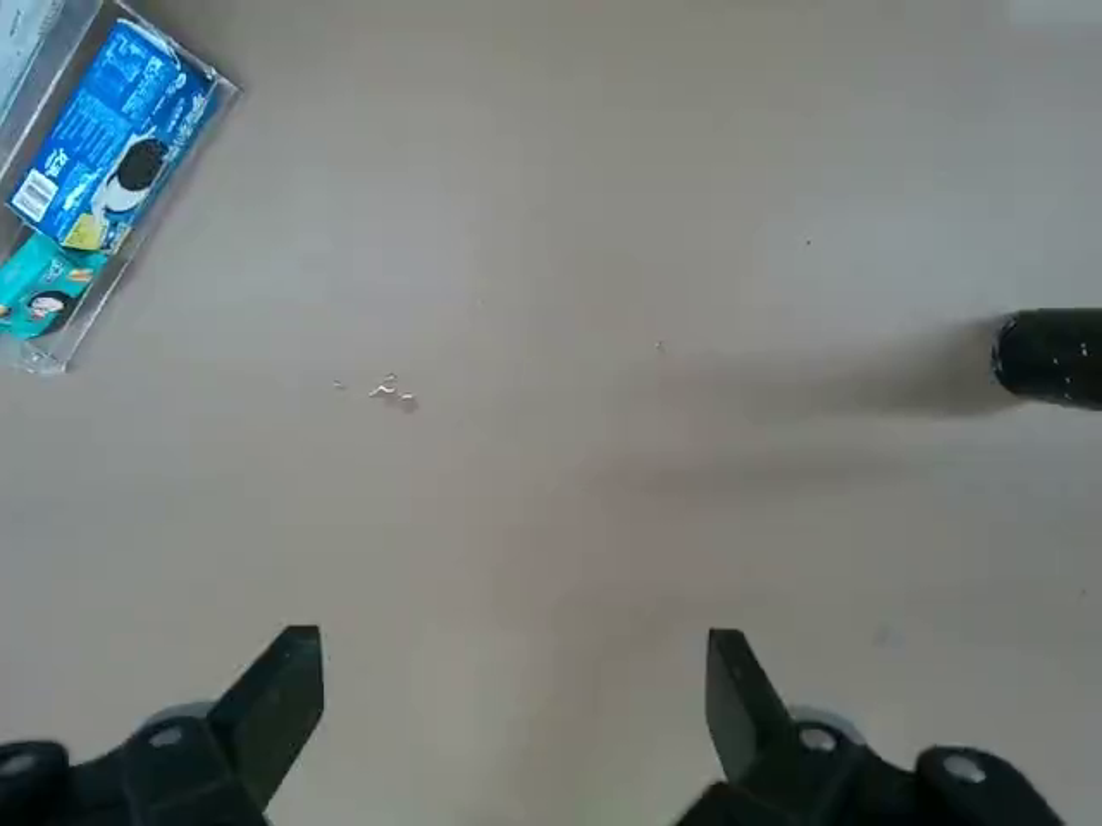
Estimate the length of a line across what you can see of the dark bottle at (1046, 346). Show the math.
True size ≈ 8.0 cm
Edge pixels: (1046, 310), (1046, 400)
Size in the image = 400 - 310 = 90 px
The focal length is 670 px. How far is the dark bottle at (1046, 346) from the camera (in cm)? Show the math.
Distance = focal length * true size / size in the image = 670 * 8.0 / 90 = 59.6 cm
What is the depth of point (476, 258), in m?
0.61
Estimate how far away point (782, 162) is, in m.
0.60
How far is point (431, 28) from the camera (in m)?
0.58
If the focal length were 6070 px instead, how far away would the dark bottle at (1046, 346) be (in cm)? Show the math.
Distance = focal length * true size / size in the image = 6070 * 8.0 / 90 = 539.6 cm
